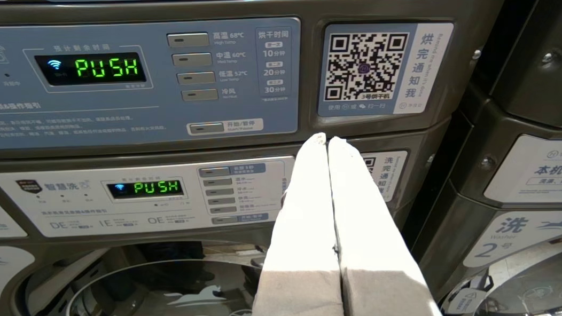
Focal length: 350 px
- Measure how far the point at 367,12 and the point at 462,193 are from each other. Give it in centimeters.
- 30.6 cm
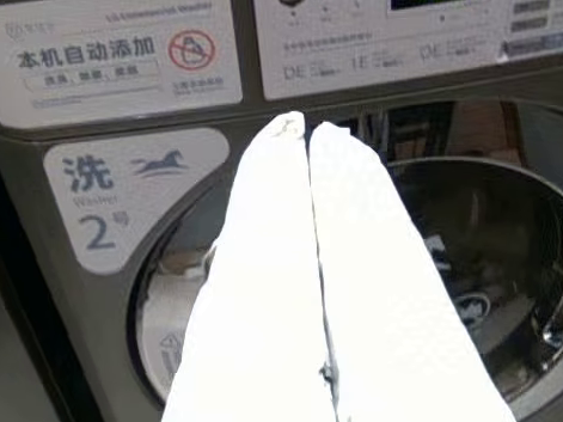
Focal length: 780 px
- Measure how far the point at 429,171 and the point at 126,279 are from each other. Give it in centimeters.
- 29.0 cm
